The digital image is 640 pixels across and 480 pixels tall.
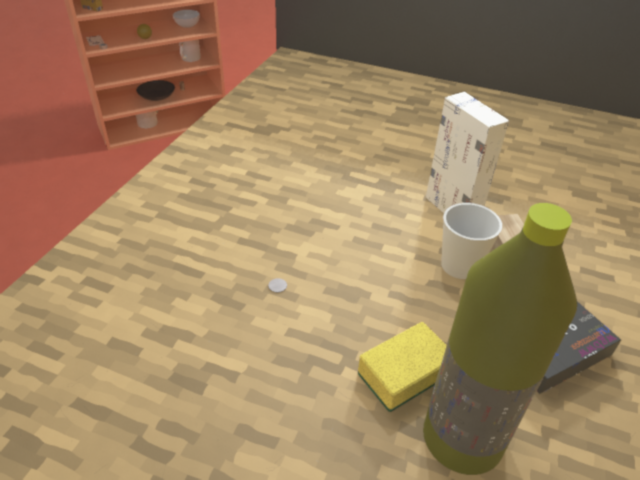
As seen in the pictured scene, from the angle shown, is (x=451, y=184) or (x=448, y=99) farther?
(x=451, y=184)

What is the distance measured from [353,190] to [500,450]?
494mm

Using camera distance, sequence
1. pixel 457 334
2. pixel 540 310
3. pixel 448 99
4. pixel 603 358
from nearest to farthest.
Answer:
1. pixel 540 310
2. pixel 457 334
3. pixel 603 358
4. pixel 448 99

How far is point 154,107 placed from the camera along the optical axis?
233.6cm

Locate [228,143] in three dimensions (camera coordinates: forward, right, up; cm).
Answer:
(103.0, -16.8, 17.7)

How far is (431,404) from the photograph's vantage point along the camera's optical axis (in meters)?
0.576

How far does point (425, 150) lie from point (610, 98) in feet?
1.399

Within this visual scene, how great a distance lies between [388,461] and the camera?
1.929ft

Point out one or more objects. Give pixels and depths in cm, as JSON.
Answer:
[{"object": "cup", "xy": [470, 226], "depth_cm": 79.8}, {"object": "bottle", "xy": [501, 343], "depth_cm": 44.0}]

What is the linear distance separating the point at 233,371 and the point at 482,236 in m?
0.390

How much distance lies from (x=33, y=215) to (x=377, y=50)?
143.3cm

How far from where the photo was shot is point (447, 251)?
2.524 feet

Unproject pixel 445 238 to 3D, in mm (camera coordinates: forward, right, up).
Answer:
(761, 170, 2)

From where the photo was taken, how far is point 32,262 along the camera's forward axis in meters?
1.851

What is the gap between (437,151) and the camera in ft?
2.821

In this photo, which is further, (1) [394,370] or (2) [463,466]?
(1) [394,370]

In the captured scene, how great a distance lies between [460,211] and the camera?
78.5 centimetres

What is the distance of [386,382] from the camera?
61.7 cm
